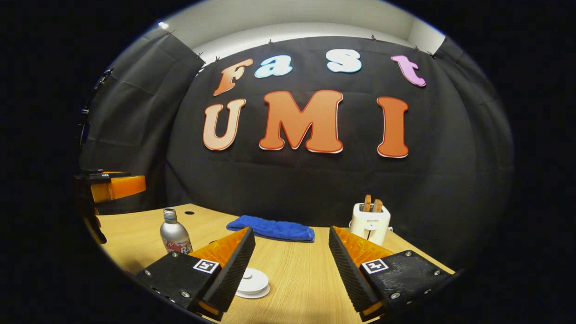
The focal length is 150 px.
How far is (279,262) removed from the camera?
341 mm

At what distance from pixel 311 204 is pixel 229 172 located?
17.97 inches

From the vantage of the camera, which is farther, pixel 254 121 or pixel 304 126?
pixel 254 121

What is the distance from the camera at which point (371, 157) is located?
1.730ft

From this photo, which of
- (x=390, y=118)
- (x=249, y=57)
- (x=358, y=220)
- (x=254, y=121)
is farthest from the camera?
(x=249, y=57)

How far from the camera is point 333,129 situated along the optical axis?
1.917 feet

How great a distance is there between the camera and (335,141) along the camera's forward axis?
1.913 feet

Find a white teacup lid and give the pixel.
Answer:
(252, 282)

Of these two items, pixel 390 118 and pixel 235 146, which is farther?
pixel 235 146

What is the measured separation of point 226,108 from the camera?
793mm

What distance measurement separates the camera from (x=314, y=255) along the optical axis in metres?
0.387

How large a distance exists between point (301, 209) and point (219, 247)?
1.926ft

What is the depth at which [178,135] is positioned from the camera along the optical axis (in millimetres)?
920

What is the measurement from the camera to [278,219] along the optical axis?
2.207 feet

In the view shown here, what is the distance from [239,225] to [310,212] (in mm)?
321

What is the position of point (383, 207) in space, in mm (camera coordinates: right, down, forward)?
(330, 177, 415)

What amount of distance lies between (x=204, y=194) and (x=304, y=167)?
2.081ft

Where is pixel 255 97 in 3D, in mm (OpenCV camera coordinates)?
(-177, -399, 728)
